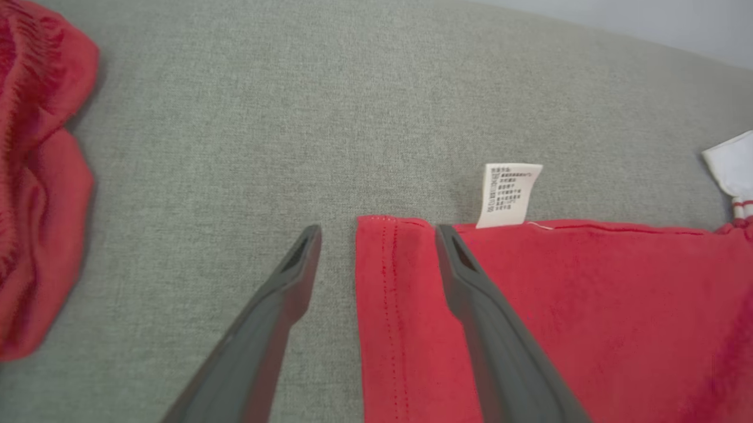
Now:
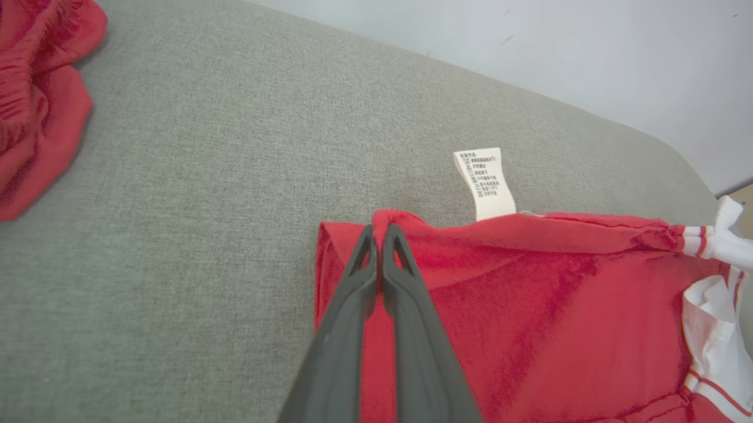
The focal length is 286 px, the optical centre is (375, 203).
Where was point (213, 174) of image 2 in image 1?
[240, 262]
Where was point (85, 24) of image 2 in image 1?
[72, 64]
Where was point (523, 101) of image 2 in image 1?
[639, 66]
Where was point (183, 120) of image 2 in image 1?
[199, 184]
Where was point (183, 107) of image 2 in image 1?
[197, 163]
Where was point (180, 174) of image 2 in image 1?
[202, 266]
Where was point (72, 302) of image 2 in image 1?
out of view
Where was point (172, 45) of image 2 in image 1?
[178, 68]
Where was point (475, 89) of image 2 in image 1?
[573, 58]
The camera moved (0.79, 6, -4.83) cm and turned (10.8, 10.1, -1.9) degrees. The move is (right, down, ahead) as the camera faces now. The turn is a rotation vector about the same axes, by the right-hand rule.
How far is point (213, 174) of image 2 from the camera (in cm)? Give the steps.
Match in image 1: (240, 262)
Lens distortion: small
With the camera's turn undone = (240, 262) rotated by (-10.8, -10.1, 1.9) degrees = (157, 325)
Shift in y = 325 - 174 = 151 px
Pixels from centre = 325 - 203 = 122 px
Depth = (focal length × move down - pixels from centre × move ahead) / shift = (286 × 6 - 122 × (-4.83)) / 151 = (1716 - (-589.26)) / 151 = 2305.26 / 151 = 15.3 cm
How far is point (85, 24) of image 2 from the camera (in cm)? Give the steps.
Match in image 1: (72, 64)
Lens distortion: too large to triangulate
Depth ≈ 15.9 cm
